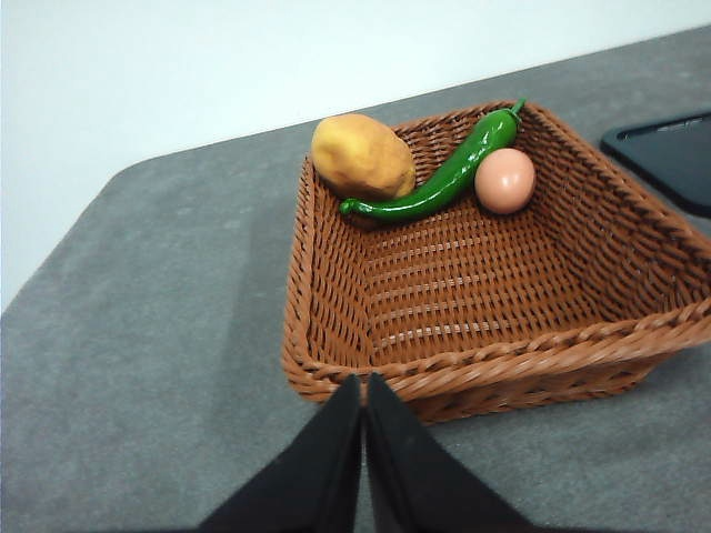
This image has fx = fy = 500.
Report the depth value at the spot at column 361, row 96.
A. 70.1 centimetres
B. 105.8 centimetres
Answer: A
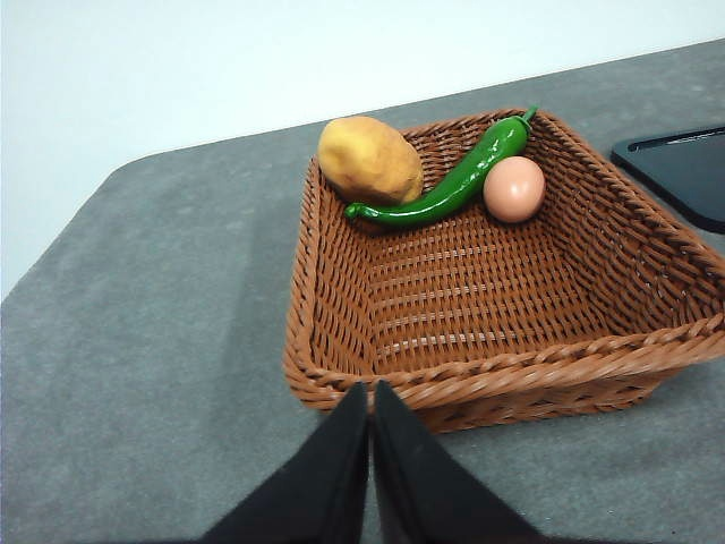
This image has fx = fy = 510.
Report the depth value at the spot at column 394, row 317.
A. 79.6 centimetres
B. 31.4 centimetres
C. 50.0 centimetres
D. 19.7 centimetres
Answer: B
